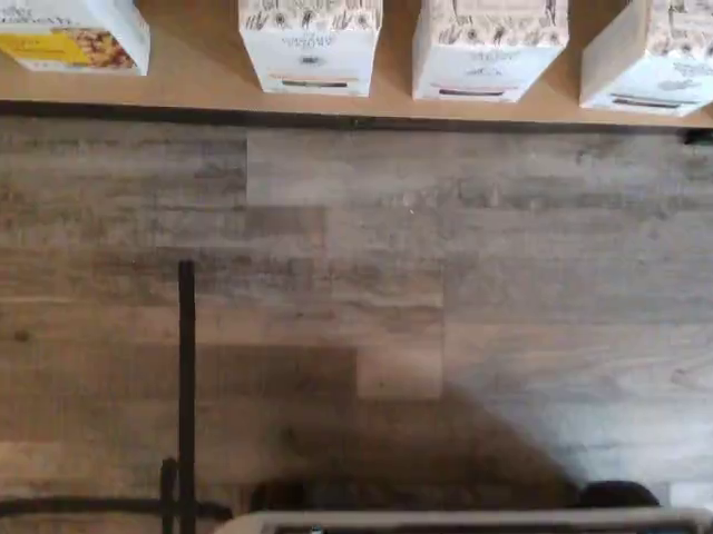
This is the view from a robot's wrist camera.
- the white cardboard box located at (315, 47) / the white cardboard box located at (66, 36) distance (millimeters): 244
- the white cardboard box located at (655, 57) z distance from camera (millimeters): 600
